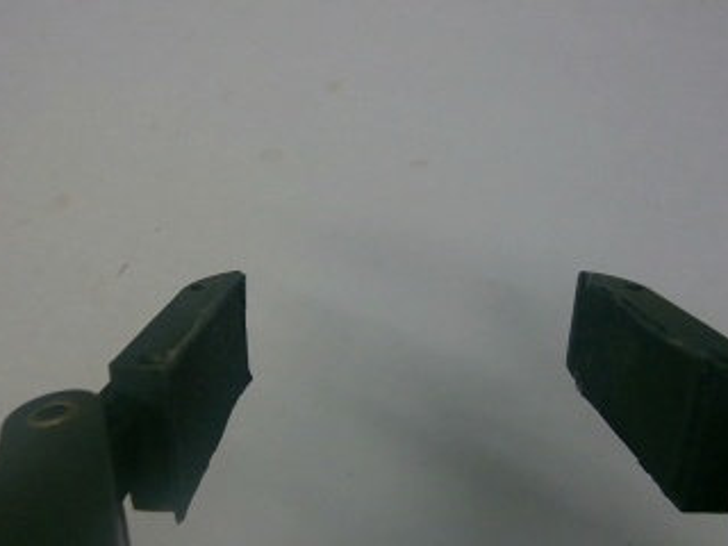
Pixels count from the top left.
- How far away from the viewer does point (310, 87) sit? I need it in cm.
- Looks like 21.2 cm.
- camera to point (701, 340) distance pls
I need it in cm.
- Looks like 7.5 cm.
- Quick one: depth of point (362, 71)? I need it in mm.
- Somewhere near 212 mm.
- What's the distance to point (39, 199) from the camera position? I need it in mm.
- It's roughly 205 mm from the lens.
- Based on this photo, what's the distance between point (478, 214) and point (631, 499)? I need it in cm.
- 9.2 cm
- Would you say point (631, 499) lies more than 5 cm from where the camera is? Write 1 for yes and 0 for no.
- 1
